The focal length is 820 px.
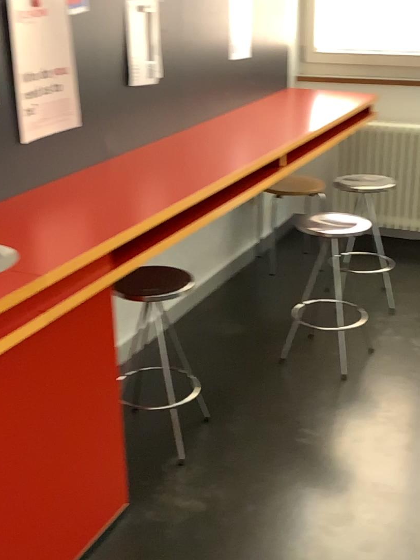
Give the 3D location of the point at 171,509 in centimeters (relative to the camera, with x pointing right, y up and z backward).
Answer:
(-12, -70, -252)

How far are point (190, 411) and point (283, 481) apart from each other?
499mm

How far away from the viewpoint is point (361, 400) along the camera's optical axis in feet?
10.2

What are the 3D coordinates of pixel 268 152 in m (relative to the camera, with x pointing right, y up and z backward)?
(0.23, 0.49, -3.18)

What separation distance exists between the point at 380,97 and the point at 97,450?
119 inches

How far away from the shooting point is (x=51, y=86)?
2601 mm

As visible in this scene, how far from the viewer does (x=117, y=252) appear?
223cm

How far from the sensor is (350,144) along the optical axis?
15.4ft

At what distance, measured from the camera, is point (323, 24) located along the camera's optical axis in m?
4.83

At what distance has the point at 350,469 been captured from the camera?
8.81 feet

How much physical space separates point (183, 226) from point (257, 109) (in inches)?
58.8

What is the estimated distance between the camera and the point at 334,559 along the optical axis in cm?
229

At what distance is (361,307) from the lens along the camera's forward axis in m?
3.90

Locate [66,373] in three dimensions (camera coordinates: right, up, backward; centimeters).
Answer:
(-36, -23, -208)

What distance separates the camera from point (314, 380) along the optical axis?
10.7 feet

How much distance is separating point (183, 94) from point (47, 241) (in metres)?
1.50

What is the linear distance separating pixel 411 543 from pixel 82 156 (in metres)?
1.61
